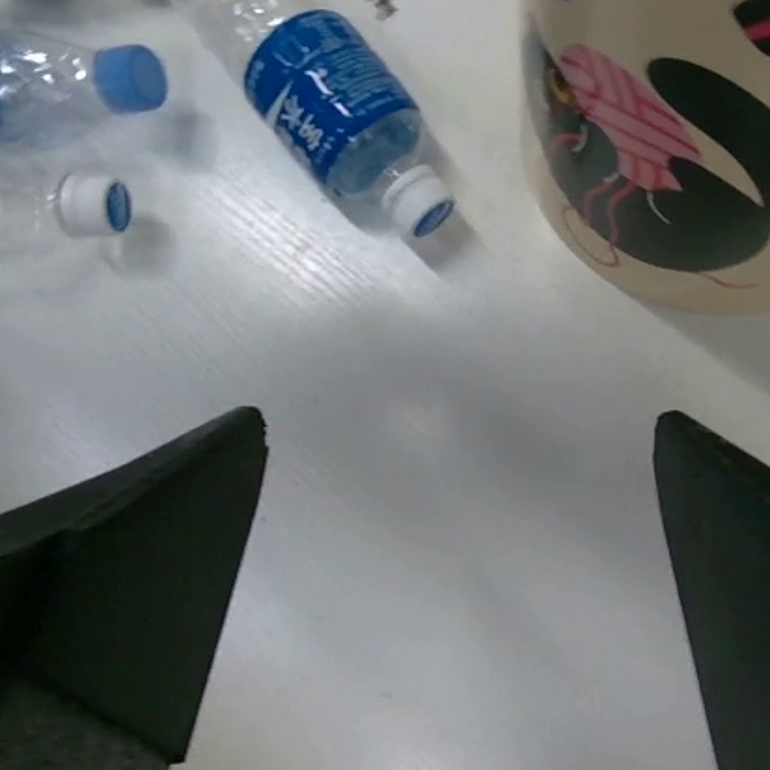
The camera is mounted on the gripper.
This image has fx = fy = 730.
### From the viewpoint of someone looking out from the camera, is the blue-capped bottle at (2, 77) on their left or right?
left

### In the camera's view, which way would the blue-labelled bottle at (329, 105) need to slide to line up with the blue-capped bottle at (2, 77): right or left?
left

